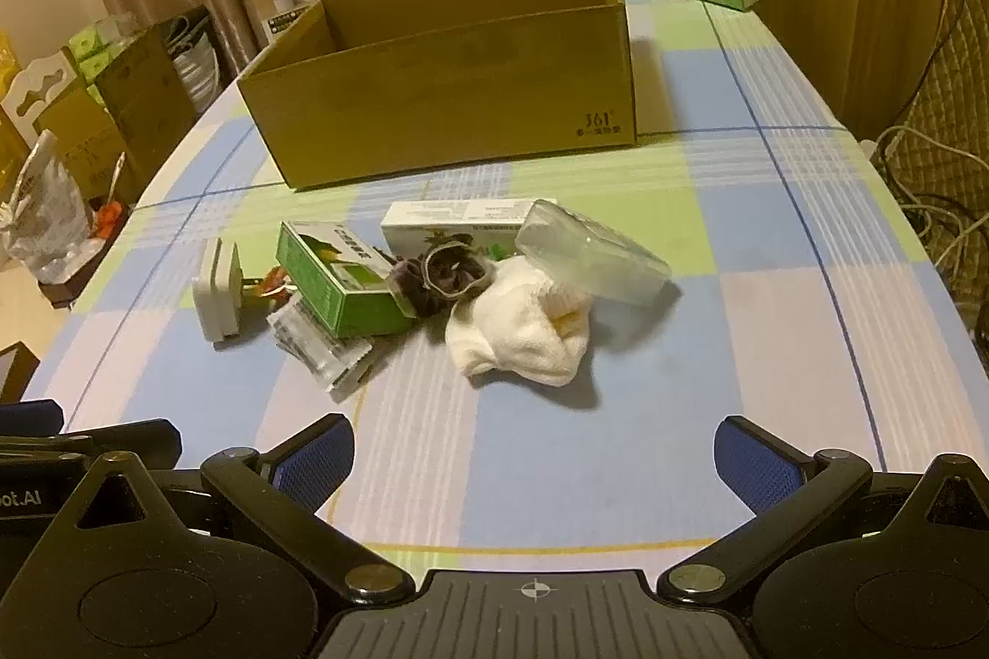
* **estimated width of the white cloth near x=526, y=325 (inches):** 3
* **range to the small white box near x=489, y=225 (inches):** 14
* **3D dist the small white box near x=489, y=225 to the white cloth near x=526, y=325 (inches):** 4
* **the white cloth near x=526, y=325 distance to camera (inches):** 11
